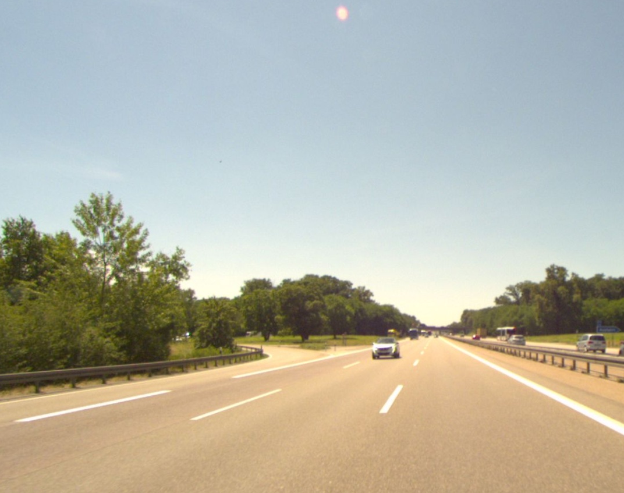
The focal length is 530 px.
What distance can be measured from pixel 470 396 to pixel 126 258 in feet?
80.0

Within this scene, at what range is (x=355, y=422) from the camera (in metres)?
9.98

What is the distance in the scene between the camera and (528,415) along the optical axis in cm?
925

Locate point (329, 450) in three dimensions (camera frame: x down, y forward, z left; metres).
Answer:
(3.02, 7.65, -0.30)

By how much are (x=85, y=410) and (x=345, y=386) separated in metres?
7.44

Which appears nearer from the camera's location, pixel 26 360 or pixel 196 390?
pixel 196 390

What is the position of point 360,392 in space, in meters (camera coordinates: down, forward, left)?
(4.33, 15.41, -1.52)

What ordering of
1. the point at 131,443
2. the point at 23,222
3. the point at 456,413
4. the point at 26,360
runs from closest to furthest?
the point at 131,443 → the point at 456,413 → the point at 26,360 → the point at 23,222

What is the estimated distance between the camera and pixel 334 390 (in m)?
16.5

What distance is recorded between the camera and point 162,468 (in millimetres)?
7383

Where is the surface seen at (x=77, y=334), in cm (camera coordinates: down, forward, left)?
(454, 2845, 1062)

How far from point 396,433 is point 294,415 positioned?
350 cm

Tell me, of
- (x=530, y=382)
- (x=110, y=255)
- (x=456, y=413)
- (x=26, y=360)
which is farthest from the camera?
(x=110, y=255)

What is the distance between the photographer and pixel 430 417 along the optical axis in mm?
10070

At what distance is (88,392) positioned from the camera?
2146cm

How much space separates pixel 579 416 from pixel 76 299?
79.4 ft

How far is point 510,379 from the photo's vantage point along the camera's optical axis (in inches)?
667

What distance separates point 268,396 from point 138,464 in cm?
836

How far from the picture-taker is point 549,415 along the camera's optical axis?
360 inches

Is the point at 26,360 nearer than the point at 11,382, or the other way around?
the point at 11,382

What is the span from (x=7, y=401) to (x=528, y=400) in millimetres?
16464

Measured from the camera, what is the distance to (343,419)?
10445 millimetres
